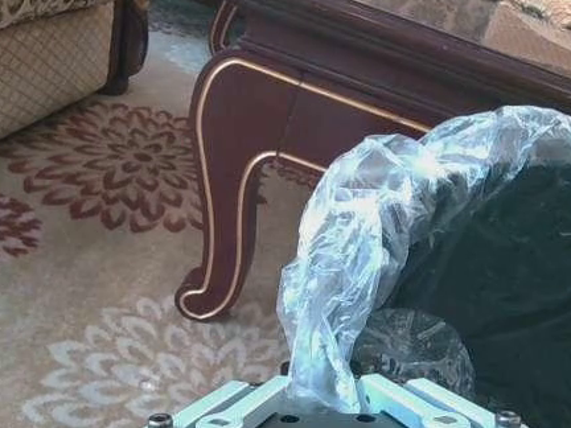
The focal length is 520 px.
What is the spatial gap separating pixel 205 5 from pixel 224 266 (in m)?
2.21

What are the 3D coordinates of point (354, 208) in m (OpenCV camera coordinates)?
(0.026, -0.002, 0.199)

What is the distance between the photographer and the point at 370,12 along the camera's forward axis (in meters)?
0.54

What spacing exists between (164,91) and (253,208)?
0.97 meters

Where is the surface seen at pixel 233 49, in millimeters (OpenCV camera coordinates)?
(-60, -189, 615)

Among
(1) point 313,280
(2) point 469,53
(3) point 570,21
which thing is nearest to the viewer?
(1) point 313,280

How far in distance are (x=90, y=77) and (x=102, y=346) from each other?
78.2cm

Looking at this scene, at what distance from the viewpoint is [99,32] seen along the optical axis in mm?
1227

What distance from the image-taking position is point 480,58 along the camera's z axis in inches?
21.23

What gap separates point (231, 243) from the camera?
0.74 m

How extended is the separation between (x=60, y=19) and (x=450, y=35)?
81.5 cm

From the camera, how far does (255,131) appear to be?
0.65 meters

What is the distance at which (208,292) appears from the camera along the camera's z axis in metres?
0.79

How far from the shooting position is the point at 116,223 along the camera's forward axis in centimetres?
97.0

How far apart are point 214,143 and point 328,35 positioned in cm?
20.0

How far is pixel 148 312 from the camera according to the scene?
80.3cm

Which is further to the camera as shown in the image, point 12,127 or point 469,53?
point 12,127

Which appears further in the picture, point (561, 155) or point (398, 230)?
point (561, 155)

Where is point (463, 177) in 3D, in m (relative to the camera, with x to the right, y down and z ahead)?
(0.077, -0.016, 0.227)

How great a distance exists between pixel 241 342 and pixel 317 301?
2.141 ft

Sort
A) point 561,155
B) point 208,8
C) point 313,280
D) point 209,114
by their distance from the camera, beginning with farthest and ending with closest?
point 208,8, point 209,114, point 561,155, point 313,280

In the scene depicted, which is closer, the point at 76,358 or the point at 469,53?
the point at 469,53

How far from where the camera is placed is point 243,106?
0.64 meters
